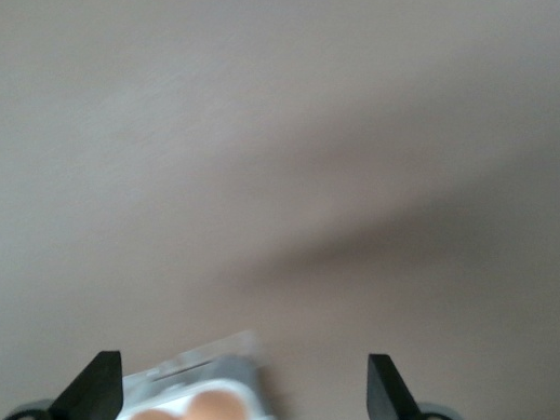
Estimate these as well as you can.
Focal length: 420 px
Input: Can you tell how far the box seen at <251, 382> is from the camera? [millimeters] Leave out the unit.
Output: 282
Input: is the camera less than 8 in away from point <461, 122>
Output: No
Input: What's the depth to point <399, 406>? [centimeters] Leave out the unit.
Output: 11.5
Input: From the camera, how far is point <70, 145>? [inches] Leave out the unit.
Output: 10.6
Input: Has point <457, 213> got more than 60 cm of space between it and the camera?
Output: No
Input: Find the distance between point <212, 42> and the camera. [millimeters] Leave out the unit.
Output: 250
